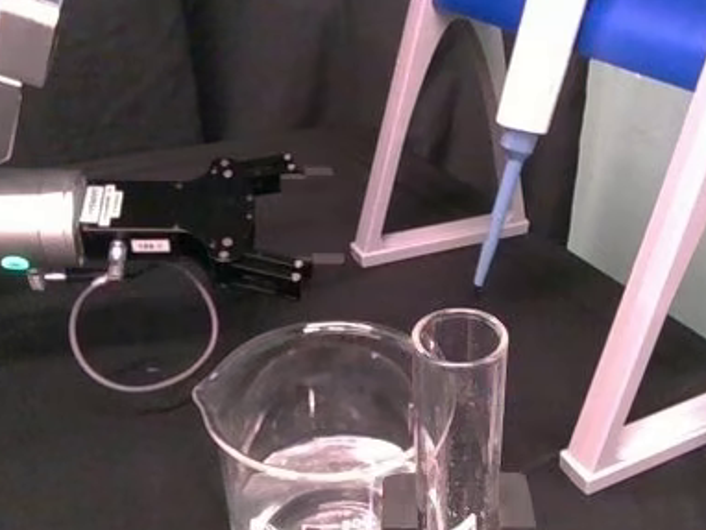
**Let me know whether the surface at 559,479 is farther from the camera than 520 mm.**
no

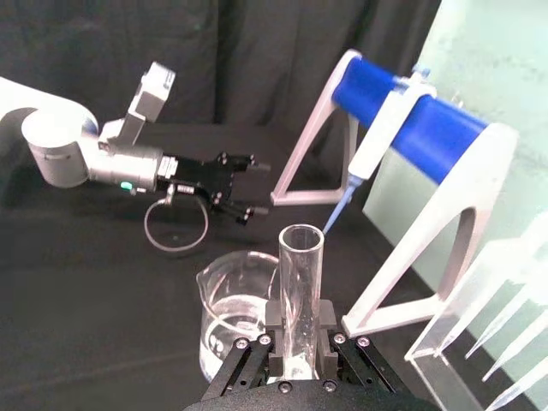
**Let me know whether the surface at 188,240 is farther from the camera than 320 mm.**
yes

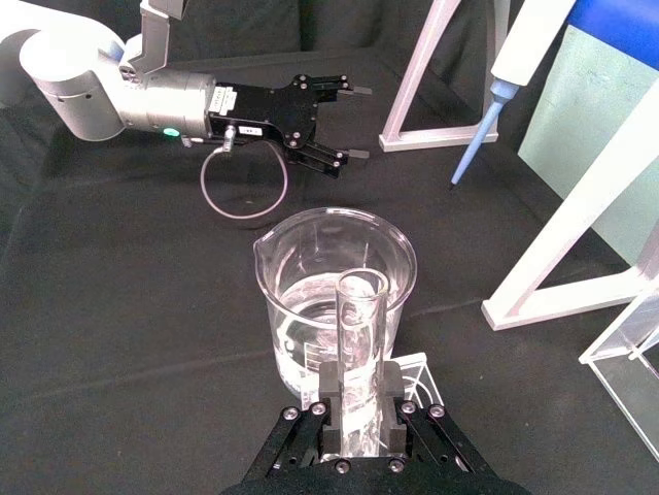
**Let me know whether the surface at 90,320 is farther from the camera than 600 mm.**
no

